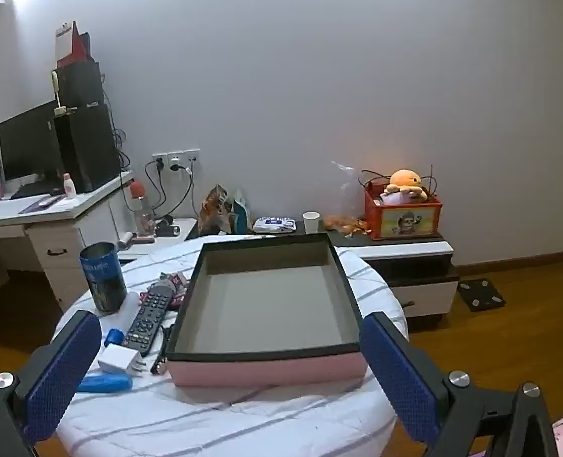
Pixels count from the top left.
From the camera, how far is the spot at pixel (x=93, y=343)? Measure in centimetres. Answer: Approximately 8.9cm
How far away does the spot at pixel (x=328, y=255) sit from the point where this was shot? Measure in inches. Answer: Approximately 22.8in
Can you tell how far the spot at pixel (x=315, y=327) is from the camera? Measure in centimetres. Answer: Approximately 43.4cm
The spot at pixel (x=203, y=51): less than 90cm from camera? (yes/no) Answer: No
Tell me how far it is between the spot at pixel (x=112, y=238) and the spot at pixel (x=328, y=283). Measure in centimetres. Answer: Approximately 110.6cm
